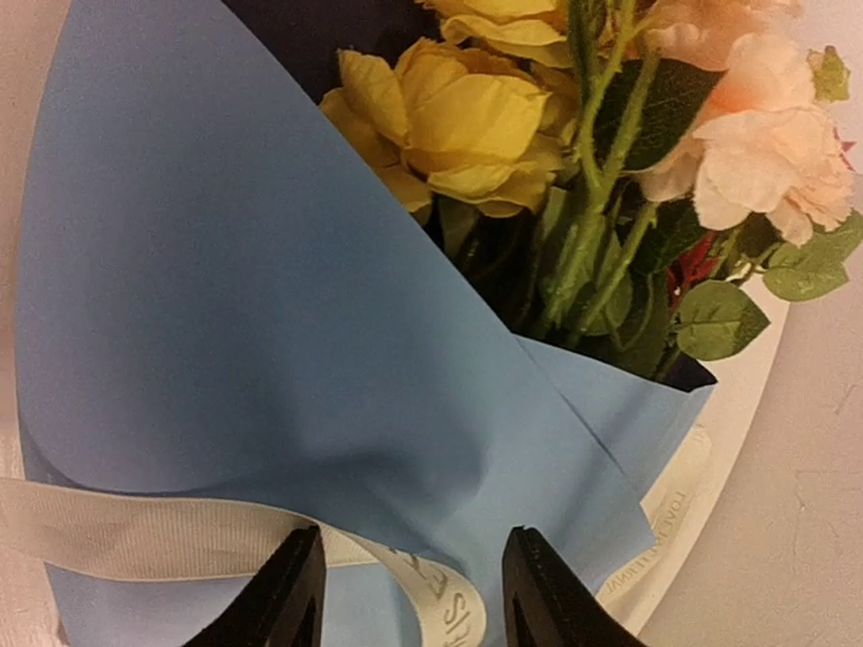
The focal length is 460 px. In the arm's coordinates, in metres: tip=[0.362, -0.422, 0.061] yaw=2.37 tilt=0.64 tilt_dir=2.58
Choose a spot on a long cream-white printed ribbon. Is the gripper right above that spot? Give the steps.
Long cream-white printed ribbon: pixel (252, 531)
Spot straight below the gripper: (387, 513)
Offset right in the picture ≈ -0.032 m
Offset up in the picture ≈ 0.007 m (measured in the arm's xy plane; from this camera angle, the point appears below the landing spot)
Picture right, in the arm's axes = (cos(yaw), sin(yaw)) = (cos(2.37), sin(2.37)) = (-0.717, 0.697)
Picture up, in the arm's axes = (-sin(yaw), cos(yaw)) = (-0.697, -0.717)
Move = offset right × picture right + offset up × picture up = -0.032 × (-0.717, 0.697) + 0.007 × (-0.697, -0.717) = (0.018, -0.027) m
Target = tip + move = (0.362, -0.422) + (0.018, -0.027) = (0.380, -0.449) m
Distance to move = √(0.018² + (-0.027)²) = 0.032 m
Lined up (within 0.02 m)? 0.032 ≥ 0.02, so no
